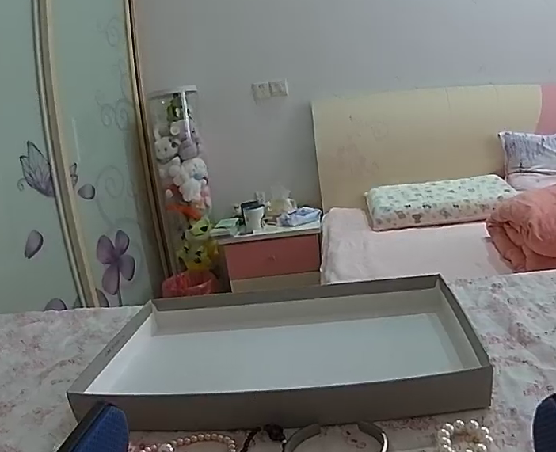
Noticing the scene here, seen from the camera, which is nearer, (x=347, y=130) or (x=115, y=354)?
(x=115, y=354)

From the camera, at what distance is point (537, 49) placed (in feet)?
7.13

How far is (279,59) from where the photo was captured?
236.1cm

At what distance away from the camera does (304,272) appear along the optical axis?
86.12 inches

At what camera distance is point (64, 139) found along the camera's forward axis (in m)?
1.70

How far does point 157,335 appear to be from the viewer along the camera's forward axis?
524 mm

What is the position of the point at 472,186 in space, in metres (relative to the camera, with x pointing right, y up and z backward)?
(0.871, 0.188, -2.083)

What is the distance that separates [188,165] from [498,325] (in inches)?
80.11

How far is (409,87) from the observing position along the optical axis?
2.31 m

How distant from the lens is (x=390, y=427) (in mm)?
309

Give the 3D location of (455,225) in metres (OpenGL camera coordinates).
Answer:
(0.700, 0.009, -1.856)

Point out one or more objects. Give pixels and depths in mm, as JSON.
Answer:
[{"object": "grey tray", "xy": [286, 350], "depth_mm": 447}]

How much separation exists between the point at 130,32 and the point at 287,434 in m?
2.47

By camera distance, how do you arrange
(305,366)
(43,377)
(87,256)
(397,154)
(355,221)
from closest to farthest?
(305,366)
(43,377)
(87,256)
(355,221)
(397,154)

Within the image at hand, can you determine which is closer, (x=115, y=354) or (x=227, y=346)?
(x=115, y=354)

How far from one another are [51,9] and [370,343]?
1.81m

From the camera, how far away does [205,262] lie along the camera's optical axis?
236.5 centimetres

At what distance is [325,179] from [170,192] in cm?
75.4
